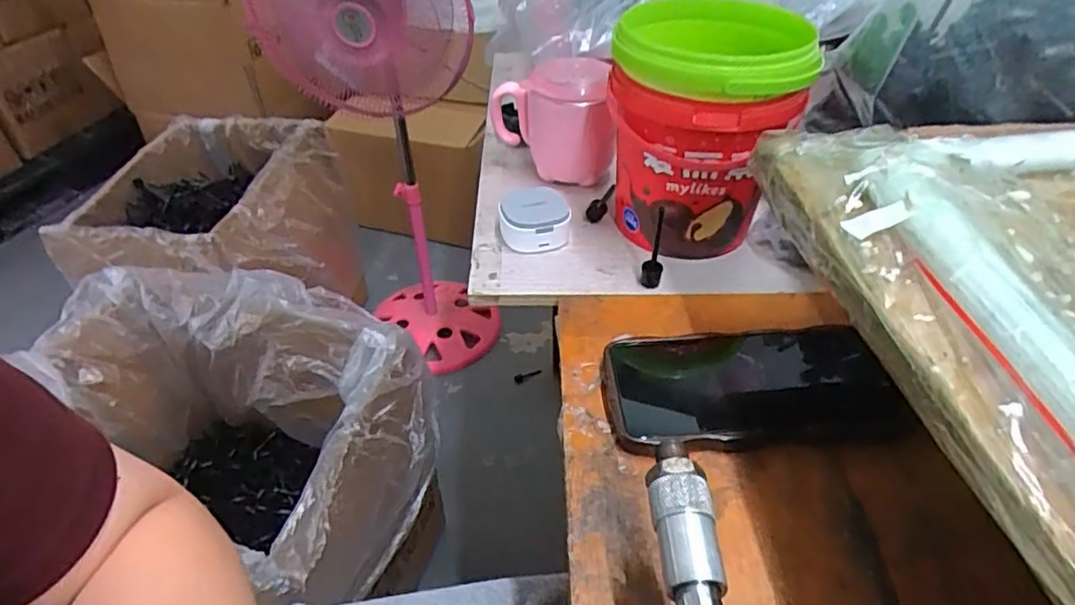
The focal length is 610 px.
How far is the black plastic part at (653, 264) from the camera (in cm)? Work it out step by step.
Edge pixels: (660, 206), (649, 289)
Real span ≈ 5.8 cm
Apparent span = √((660 - 649)² + (289 - 206)²) = 84 px
Depth = focal length × real span / apparent span = 610 × 5.8 / 84 = 42.1 cm
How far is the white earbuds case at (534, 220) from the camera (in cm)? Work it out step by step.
Edge pixels: (497, 219), (570, 219)
Real span ≈ 5.7 cm
Apparent span = 570 - 497 = 73 px
Depth = focal length × real span / apparent span = 610 × 5.7 / 73 = 47.6 cm
